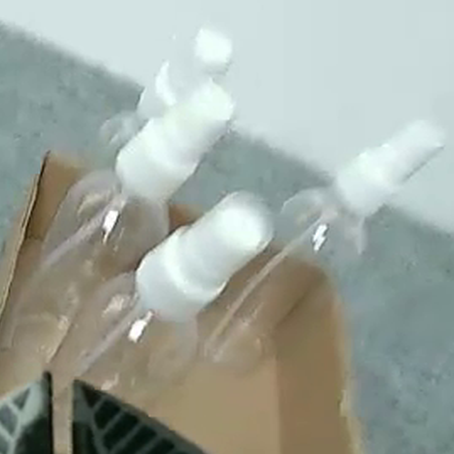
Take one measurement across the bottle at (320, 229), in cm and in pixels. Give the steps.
Real span ≈ 16.9 cm
Opposite edges: (206, 352), (422, 121)
Span in pixels = √((422 − 206)² + (352 − 121)²) = 316 px
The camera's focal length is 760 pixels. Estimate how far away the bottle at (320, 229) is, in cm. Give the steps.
Depth = focal length × real span / span in pixels = 760 × 16.9 / 316 = 40.6 cm
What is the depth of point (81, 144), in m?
0.505
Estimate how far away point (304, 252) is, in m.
0.406
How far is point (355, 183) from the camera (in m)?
0.357
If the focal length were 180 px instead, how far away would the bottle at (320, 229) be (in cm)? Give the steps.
Depth = focal length × real span / span in pixels = 180 × 16.9 / 316 = 9.6 cm
